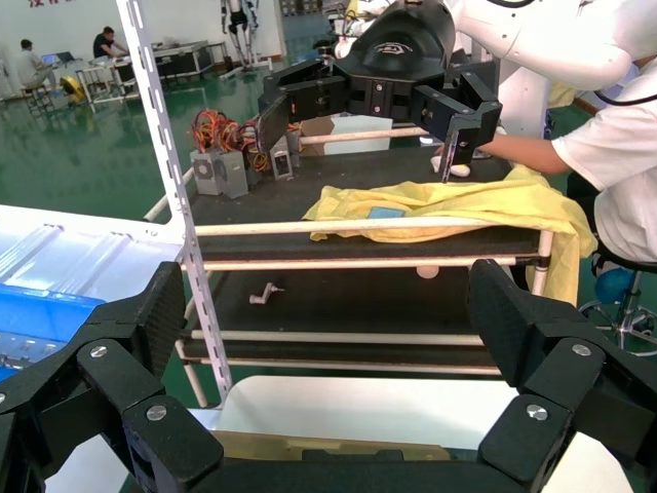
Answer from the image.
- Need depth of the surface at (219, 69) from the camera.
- Roughly 5.95 m.
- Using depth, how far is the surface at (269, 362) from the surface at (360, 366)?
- Roughly 0.29 m.
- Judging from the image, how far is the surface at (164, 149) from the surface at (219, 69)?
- Roughly 5.96 m.
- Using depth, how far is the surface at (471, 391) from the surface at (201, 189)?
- Roughly 1.14 m.
